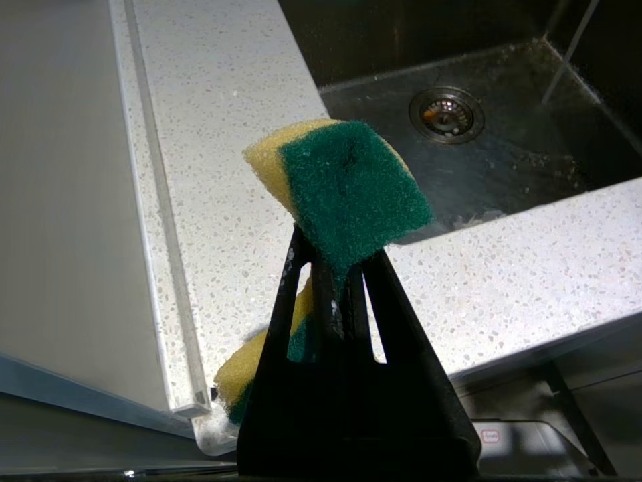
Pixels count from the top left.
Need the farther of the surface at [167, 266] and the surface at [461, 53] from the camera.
It would be the surface at [461, 53].
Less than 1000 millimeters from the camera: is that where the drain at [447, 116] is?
yes
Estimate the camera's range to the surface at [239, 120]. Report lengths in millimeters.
I'd say 377 millimeters.
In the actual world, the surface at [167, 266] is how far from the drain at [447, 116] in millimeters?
Estimated: 544 millimeters.
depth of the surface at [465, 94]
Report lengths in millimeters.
705 millimeters.
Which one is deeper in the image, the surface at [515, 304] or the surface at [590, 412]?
That's the surface at [590, 412].
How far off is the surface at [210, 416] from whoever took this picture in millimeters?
Estimated at 268 millimeters.
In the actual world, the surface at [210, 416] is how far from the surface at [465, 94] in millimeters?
I get 630 millimeters.
